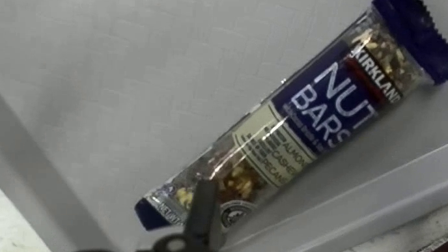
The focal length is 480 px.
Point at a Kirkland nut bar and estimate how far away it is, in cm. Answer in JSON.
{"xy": [389, 56], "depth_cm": 19.5}
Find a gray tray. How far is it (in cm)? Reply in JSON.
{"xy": [90, 32], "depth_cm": 20.9}
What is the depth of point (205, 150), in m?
0.23
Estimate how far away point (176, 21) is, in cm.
20.7
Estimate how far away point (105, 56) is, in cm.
21.2
